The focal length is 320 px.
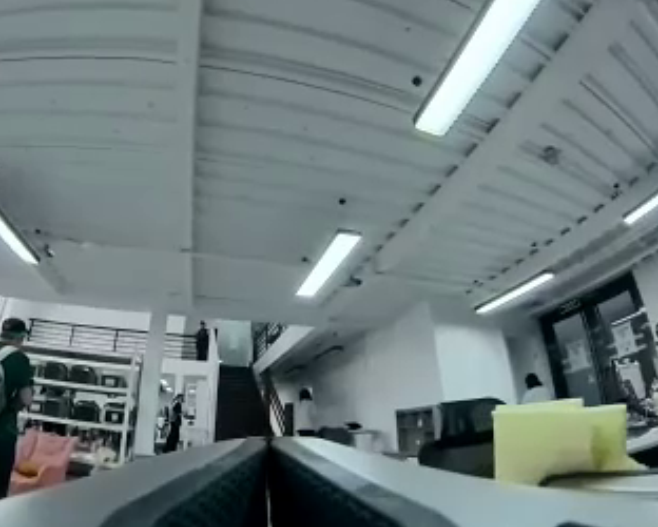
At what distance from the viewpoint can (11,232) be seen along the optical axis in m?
1.812

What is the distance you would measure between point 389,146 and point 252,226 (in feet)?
4.621

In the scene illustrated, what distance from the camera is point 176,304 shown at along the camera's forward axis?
13.224 ft

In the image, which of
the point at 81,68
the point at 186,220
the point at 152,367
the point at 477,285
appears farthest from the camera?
the point at 477,285

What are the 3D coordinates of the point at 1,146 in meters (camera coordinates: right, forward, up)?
(-2.381, 1.534, 0.956)

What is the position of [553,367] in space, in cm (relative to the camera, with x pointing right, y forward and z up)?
(394.7, 496.2, -171.0)

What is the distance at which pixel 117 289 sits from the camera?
373.2cm

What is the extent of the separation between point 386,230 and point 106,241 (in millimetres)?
2894

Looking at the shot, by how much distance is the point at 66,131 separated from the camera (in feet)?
5.368

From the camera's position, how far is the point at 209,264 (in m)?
3.435

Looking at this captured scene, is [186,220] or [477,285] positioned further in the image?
[477,285]

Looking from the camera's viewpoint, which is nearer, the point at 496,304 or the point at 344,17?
the point at 344,17

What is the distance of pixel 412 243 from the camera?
299.8cm

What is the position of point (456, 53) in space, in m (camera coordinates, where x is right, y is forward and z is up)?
(0.617, 1.331, 0.961)

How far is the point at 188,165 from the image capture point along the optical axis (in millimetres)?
1917

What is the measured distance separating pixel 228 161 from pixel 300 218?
90.0 centimetres

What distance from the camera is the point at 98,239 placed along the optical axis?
2.737 meters

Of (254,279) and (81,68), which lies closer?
(81,68)

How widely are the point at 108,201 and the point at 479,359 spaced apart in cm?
501.3

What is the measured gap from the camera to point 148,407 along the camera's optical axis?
10.629 feet

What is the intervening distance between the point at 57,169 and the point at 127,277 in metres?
1.887

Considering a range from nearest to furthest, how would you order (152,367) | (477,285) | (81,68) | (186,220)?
(81,68) < (186,220) < (152,367) < (477,285)

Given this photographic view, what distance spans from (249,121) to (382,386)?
4470mm
